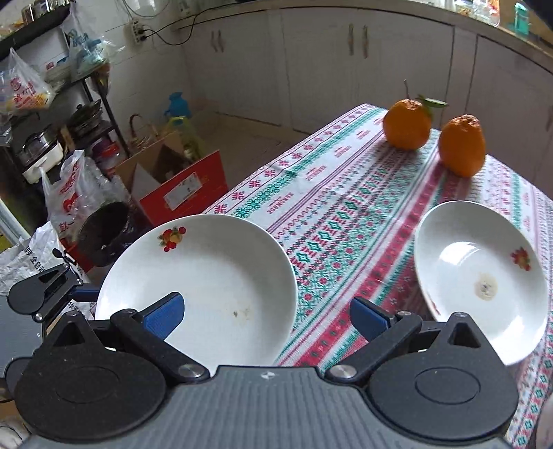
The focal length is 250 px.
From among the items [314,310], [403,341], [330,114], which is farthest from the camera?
[330,114]

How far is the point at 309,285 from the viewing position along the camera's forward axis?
0.227m

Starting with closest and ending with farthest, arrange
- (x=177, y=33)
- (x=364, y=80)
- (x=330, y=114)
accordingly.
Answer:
1. (x=364, y=80)
2. (x=330, y=114)
3. (x=177, y=33)

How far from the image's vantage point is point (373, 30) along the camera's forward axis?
0.667 metres

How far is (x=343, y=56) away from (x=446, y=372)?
1.142 meters

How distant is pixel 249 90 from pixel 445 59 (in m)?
1.063

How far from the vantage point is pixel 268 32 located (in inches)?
37.22

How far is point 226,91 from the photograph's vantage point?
1421mm

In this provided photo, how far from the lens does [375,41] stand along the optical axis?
2.294 feet

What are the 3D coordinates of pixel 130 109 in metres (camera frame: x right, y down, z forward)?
(-0.864, -0.809, 1.316)

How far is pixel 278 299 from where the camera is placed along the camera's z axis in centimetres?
19.7

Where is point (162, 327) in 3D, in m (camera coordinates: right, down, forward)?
(-0.047, 0.040, 0.103)

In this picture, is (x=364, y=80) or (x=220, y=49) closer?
(x=364, y=80)

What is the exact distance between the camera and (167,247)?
25.3cm

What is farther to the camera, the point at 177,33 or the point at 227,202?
the point at 177,33

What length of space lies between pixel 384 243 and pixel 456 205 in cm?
9.8

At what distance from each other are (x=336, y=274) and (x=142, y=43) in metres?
1.726

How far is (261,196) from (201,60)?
61.23 inches

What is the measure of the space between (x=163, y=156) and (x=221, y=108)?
32.12 inches

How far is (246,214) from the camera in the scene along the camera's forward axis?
29.2 centimetres

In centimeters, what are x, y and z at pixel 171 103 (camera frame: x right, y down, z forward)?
(-59.6, -83.5, 136.7)

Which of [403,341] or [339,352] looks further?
[339,352]

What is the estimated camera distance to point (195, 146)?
3.826 ft
